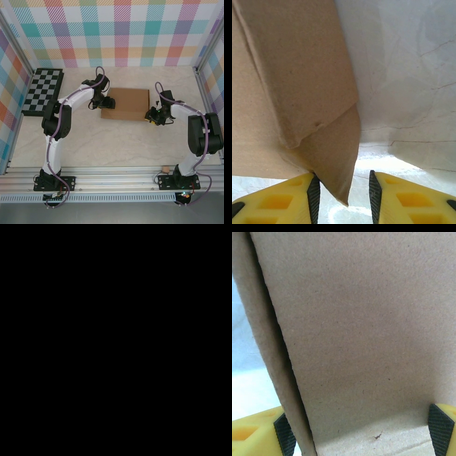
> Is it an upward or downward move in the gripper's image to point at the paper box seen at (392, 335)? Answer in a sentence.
The answer is up.
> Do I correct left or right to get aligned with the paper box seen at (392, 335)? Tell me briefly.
Should be right.
